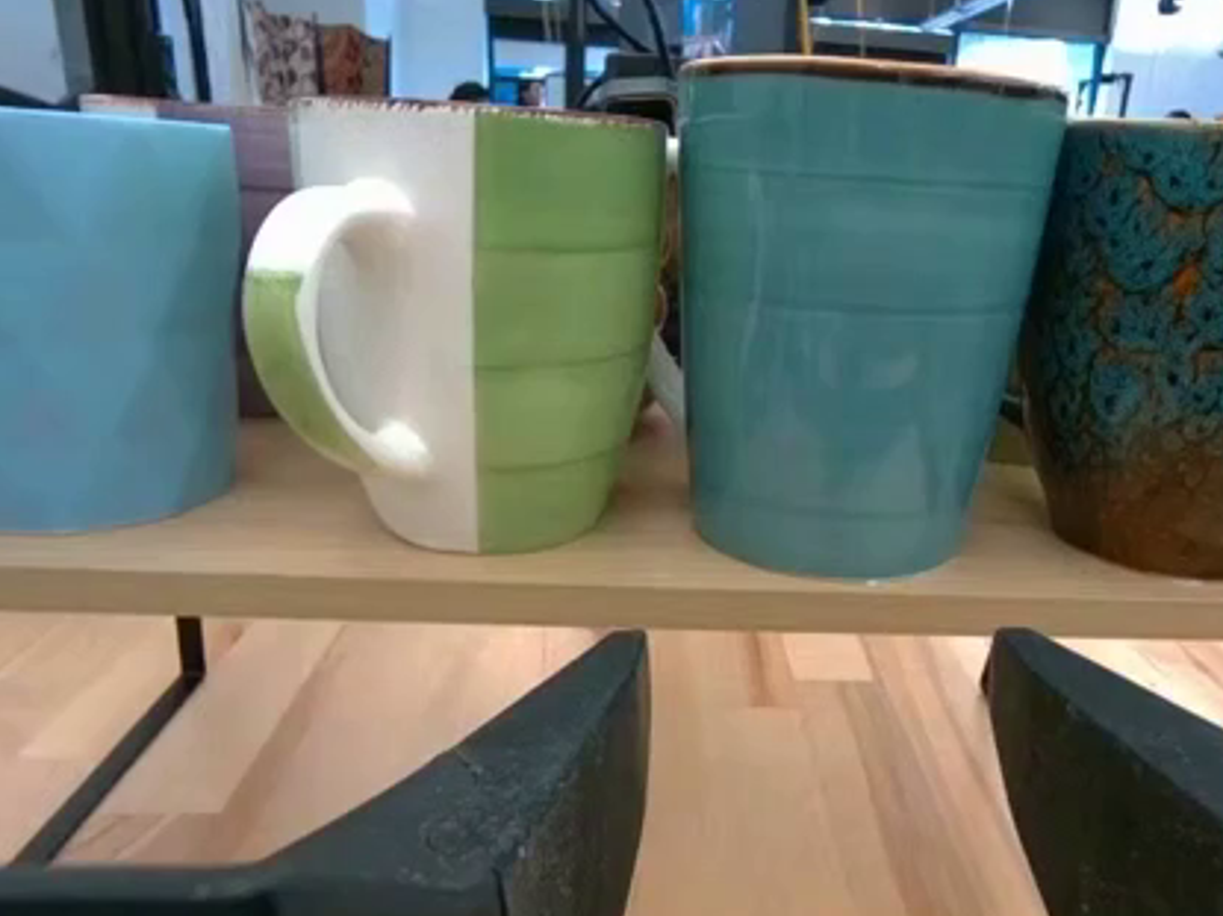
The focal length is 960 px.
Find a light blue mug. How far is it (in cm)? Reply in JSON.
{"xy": [25, 228], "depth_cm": 20.4}
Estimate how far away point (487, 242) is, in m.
0.203
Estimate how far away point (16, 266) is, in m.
0.206
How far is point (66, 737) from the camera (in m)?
0.384
